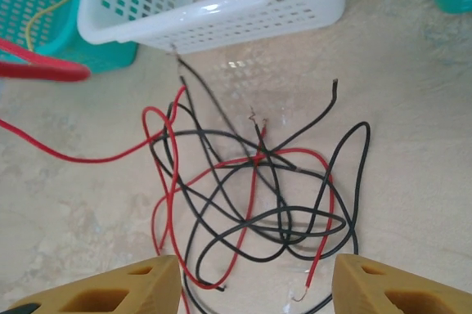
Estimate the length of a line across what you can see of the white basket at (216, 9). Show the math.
Actual size ≈ 24.4 cm
Edges: (79, 6), (343, 6)
Size in the image = 343 − 79 = 264 px
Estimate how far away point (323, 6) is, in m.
0.25
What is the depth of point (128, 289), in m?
0.07
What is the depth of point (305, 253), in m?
0.26
